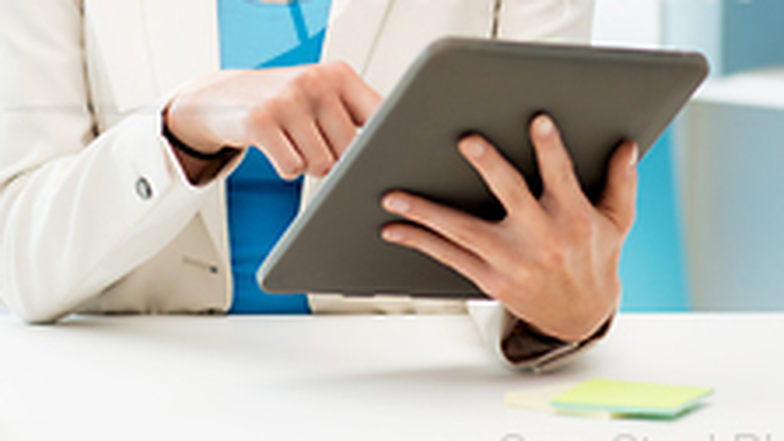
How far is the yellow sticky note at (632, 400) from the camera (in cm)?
194.8
